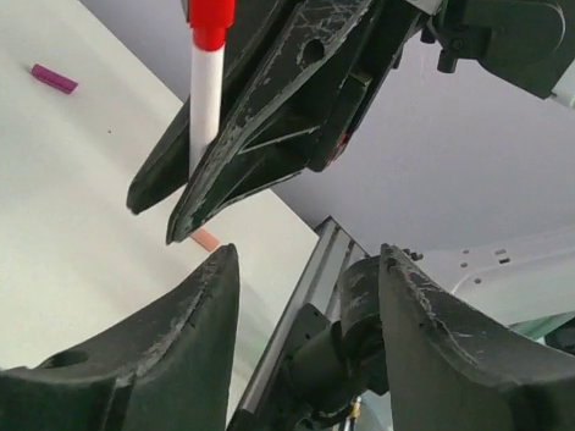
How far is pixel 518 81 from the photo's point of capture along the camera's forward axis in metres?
0.28

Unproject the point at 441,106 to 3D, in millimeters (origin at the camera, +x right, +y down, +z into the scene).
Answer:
(196, -139, 654)

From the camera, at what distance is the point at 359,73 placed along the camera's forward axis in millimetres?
215

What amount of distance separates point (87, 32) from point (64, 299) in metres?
0.38

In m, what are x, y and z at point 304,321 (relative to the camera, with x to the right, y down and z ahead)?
(0.018, 0.107, 0.532)

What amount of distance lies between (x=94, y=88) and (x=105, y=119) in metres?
0.04

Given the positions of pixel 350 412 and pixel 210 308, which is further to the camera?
pixel 350 412

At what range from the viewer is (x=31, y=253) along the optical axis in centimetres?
37.6

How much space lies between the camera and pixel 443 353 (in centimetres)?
7.6

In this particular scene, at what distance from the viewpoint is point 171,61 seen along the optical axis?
71.6 centimetres

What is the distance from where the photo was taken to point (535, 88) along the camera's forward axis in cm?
28.0

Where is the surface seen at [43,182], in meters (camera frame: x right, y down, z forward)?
(-0.193, -0.026, 0.425)

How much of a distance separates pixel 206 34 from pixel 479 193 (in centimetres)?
61.2

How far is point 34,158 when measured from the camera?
1.430ft

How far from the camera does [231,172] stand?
199 millimetres

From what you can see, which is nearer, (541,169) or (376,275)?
(376,275)

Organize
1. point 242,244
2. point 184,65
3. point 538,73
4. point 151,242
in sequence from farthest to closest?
1. point 184,65
2. point 242,244
3. point 151,242
4. point 538,73

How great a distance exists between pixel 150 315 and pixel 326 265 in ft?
1.84

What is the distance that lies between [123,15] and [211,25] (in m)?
0.64

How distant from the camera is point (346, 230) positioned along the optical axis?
75.5cm

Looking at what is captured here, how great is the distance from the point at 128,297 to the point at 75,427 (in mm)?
374

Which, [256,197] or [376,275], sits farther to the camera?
[256,197]

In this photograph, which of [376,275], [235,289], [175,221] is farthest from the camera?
[376,275]
